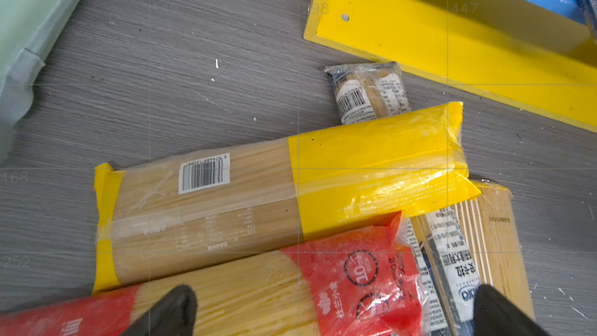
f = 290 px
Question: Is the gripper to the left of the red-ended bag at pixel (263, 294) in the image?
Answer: no

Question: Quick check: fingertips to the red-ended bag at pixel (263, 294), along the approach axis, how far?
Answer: approx. 6 cm

